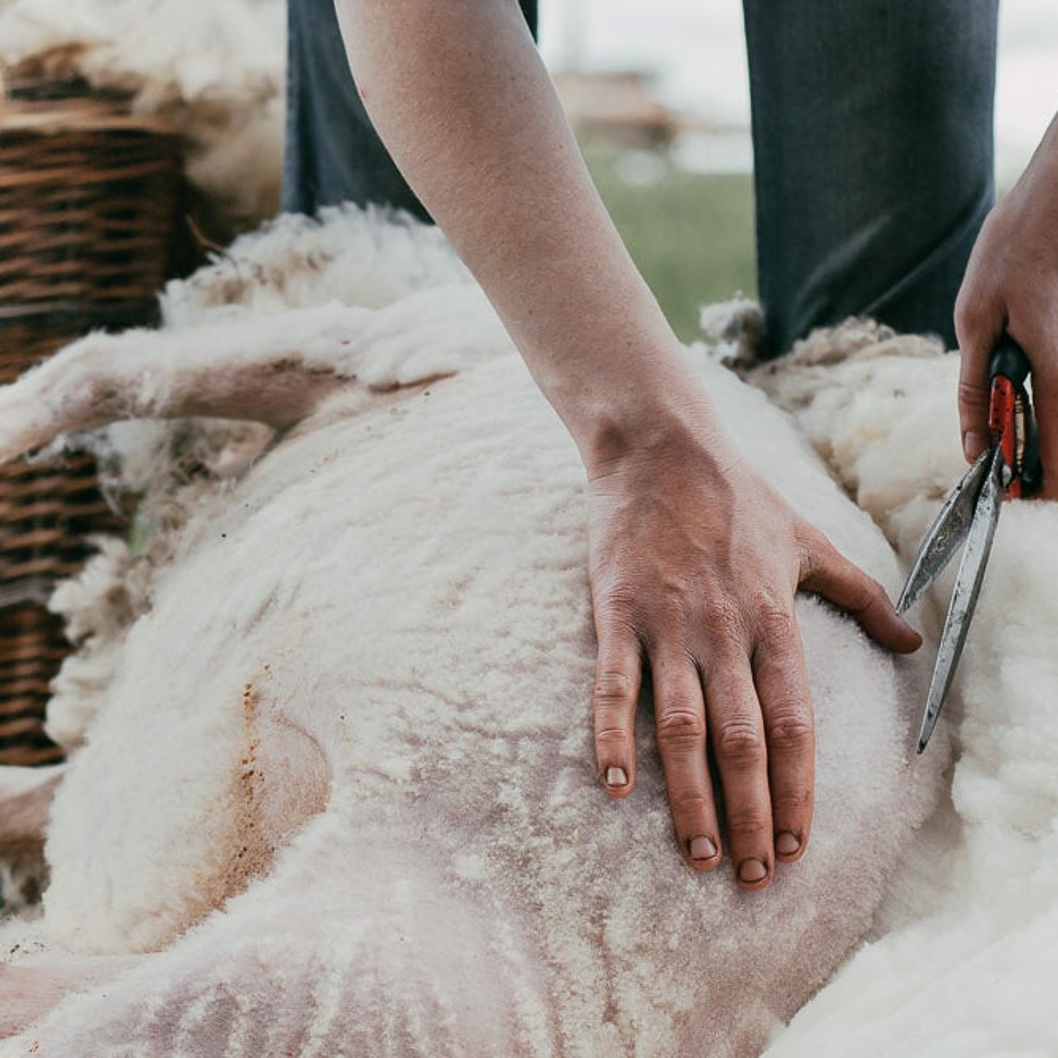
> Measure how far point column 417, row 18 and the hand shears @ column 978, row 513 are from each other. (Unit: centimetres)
Straight line: 28.2 cm.
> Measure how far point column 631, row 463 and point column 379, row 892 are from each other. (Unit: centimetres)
Straight line: 18.0 cm.
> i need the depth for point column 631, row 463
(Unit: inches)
Looks like 39.7 in.
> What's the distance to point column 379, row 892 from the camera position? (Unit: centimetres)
It's roughly 96.4 cm from the lens.
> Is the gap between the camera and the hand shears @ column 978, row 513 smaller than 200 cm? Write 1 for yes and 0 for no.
1
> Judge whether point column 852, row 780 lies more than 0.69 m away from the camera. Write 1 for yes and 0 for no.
1
